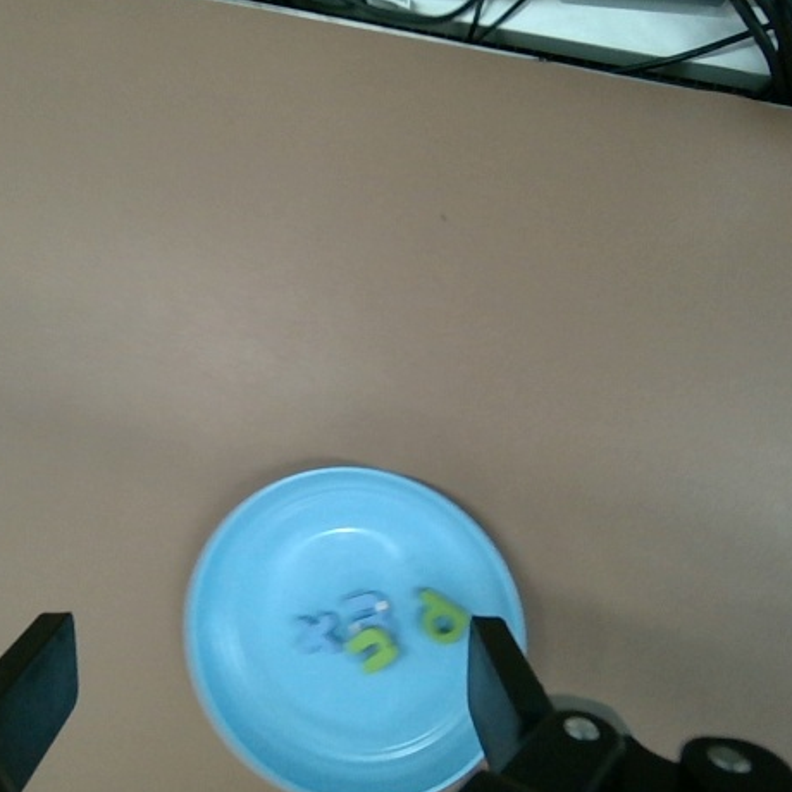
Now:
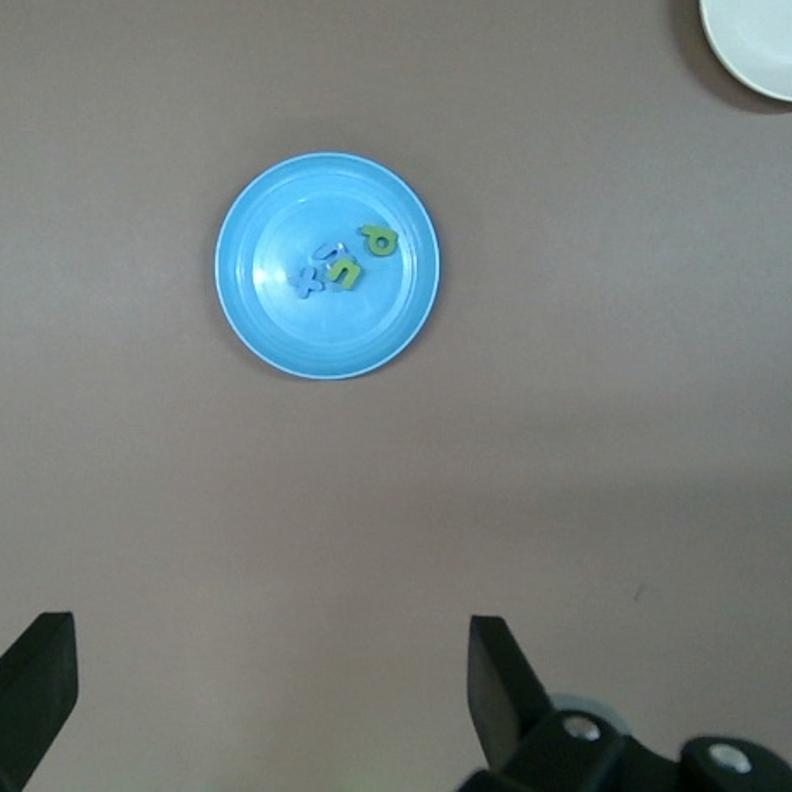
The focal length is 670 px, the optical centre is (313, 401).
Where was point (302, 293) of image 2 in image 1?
[307, 646]
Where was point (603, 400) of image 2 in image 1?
out of view
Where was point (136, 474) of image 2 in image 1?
hidden
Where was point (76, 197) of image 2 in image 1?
[70, 400]
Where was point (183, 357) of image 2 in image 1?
[126, 657]
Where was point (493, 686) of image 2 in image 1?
on the gripper
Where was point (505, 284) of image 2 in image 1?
hidden
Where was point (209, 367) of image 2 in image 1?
[153, 685]
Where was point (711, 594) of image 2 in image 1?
out of view
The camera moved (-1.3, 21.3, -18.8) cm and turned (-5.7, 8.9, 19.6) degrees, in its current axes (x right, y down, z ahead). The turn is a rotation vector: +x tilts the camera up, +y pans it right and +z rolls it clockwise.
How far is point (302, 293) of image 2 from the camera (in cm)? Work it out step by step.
Same point in image 1: (307, 646)
Lens distortion: small
Corrected for the turn = (307, 646) rotated by (5.7, -8.9, -19.6) degrees = (276, 580)
Shift in y = 580 - 293 = 287 px
Pixels from centre = 580 - 401 = 179 px
Depth = (focal length · move down - pixels from centre · move ahead) / shift = (670 · 21.3 - 179 · (-18.8)) / 287 = (14271 - (-3365.2)) / 287 = 17636.2 / 287 = 61.5 cm
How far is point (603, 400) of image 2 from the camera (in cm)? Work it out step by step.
Same point in image 1: out of view, so can't triangulate
Depth by eye ≈ 62.4 cm
